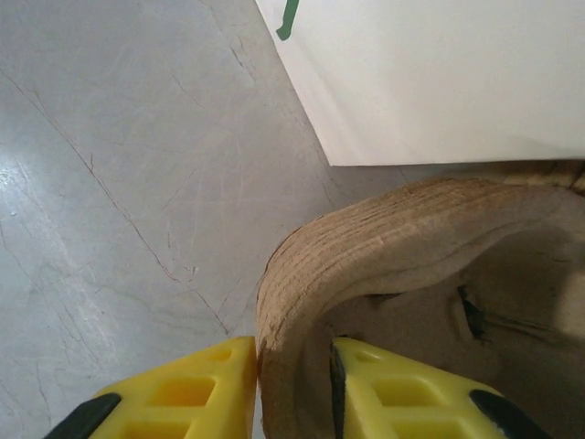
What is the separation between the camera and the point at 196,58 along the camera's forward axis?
0.502ft

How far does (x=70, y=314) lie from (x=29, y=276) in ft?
0.080

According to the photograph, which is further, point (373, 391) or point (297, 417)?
point (297, 417)

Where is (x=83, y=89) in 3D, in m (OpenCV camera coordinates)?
(-0.086, -0.056, 0.150)

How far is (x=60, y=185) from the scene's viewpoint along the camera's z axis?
156 mm

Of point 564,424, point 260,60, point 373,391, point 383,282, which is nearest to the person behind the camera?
point 373,391

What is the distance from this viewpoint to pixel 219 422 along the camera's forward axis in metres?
0.057

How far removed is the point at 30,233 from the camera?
15.8cm

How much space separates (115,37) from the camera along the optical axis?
148 millimetres

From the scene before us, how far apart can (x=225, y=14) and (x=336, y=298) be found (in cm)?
13.2

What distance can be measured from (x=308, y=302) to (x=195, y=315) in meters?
0.107

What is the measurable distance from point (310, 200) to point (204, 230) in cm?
5.1

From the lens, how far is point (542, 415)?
0.400 ft

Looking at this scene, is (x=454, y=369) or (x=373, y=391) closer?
(x=373, y=391)

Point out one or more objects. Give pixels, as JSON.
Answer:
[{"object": "white paper bag", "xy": [439, 73]}]

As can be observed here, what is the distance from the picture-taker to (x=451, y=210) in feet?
0.271

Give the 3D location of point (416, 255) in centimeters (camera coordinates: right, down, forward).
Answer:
(3.0, 0.8, 8.3)

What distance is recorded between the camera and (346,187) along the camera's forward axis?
0.170 meters
